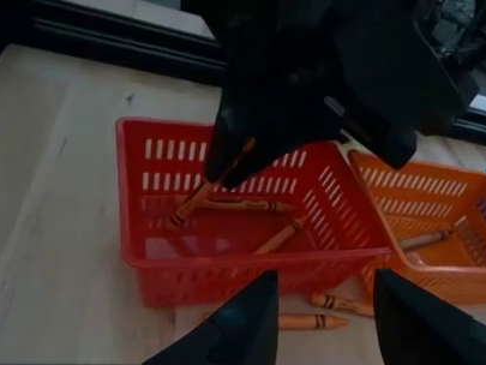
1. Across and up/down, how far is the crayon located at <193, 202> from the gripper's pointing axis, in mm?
Move 75 millimeters to the left and 26 millimeters down.
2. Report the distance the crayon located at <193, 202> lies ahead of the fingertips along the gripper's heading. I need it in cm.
Around 15.1 centimeters to go.
